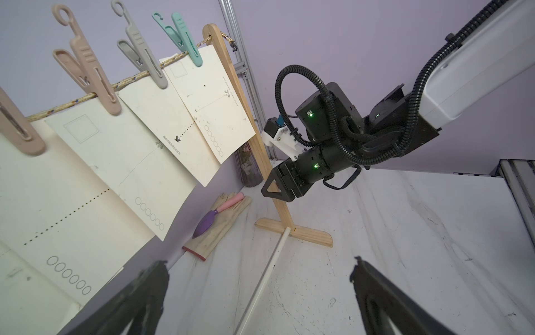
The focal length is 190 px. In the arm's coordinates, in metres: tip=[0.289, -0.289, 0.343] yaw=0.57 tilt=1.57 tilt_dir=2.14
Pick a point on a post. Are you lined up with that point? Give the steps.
Post: pixel (282, 212)
Spot straight below the gripper: below the picture
Gap right in the picture: about -0.023 m
Gap up in the picture: about 0.311 m
Picture right, in the arm's axes = (cos(yaw), sin(yaw)) = (cos(0.57), sin(0.57)) = (0.842, 0.540)
Picture up, in the arm's axes = (-sin(yaw), cos(yaw)) = (-0.540, 0.842)
Move = gap right * picture right + gap up * picture up = -0.023 * (0.842, 0.540) + 0.311 * (-0.540, 0.842) = (-0.187, 0.249) m
Goal = tip + move = (0.289, -0.289) + (-0.187, 0.249) = (0.102, -0.040) m
Length of the move = sqrt((-0.187)^2 + 0.249^2) = 0.311 m
Lined up (within 0.02 m)? 0.311 >= 0.02, so no
